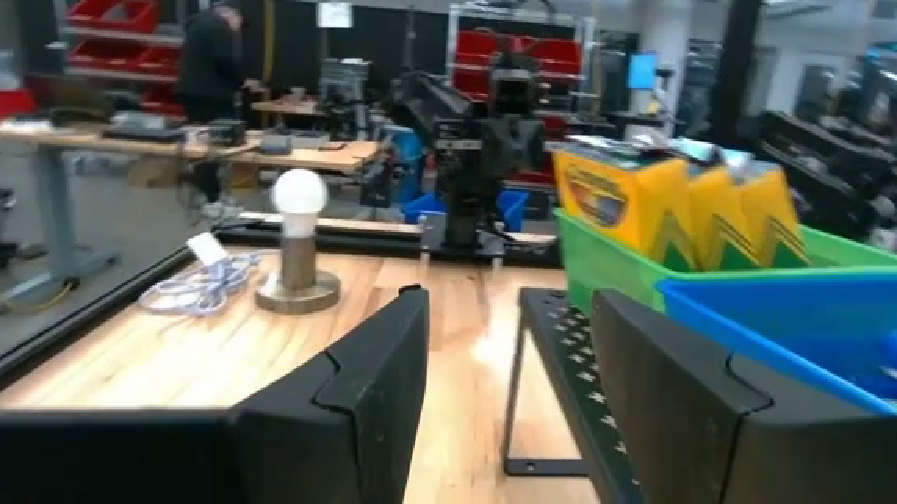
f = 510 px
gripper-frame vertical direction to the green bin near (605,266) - down
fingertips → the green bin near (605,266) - 16.2 cm
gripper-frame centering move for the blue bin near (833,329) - right: 16.1 cm; down: 7.0 cm
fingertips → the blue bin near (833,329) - 20.7 cm
